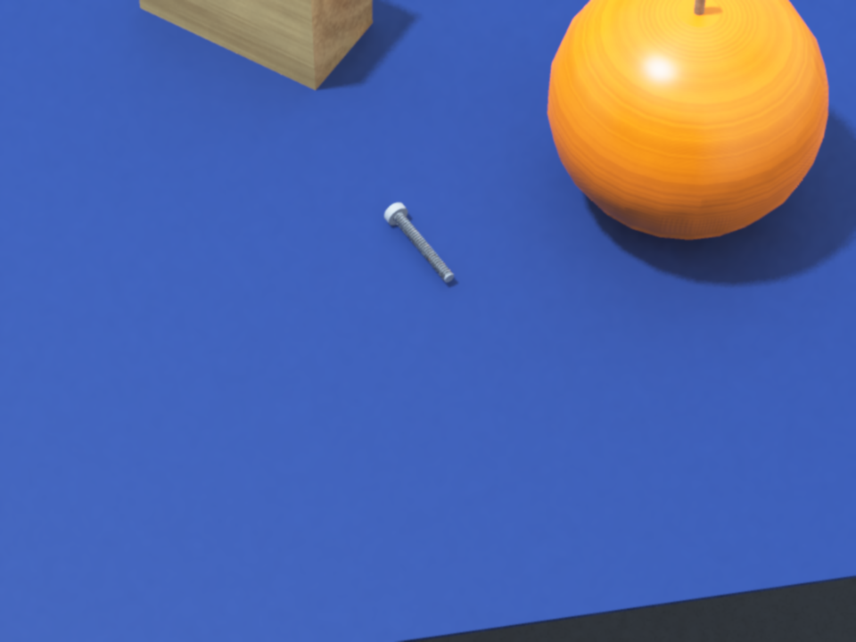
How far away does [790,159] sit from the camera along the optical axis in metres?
0.596

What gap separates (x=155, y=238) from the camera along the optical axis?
630mm

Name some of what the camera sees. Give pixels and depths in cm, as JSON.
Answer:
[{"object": "bolt", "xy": [400, 219], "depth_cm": 62.9}]

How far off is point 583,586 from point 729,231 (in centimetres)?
9.9

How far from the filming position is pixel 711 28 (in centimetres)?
58.8

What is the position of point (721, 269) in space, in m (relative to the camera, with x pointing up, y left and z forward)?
(0.013, -0.072, 0.625)

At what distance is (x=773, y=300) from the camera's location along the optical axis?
619mm

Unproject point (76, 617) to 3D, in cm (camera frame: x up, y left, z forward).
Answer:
(-6.6, 7.9, 56.7)

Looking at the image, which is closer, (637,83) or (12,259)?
(637,83)

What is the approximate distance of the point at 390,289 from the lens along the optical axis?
62.1cm

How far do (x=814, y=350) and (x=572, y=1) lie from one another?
0.127m

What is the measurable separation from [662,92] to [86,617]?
0.177m

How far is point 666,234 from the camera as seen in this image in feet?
2.003

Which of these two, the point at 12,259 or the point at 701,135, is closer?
the point at 701,135

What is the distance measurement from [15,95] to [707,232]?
0.185 meters

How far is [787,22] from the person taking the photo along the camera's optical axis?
1.959 ft

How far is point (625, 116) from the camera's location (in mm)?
588
